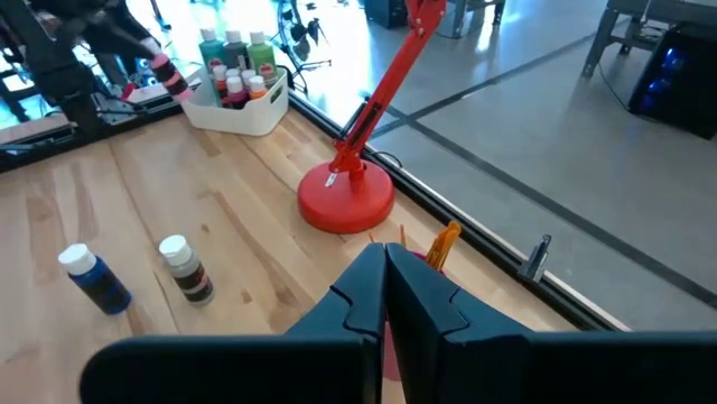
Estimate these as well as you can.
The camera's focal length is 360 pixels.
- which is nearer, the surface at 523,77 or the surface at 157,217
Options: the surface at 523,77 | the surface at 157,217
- the surface at 157,217
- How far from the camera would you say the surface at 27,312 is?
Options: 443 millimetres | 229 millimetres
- 443 millimetres
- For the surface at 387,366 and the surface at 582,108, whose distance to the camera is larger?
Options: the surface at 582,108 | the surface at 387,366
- the surface at 582,108
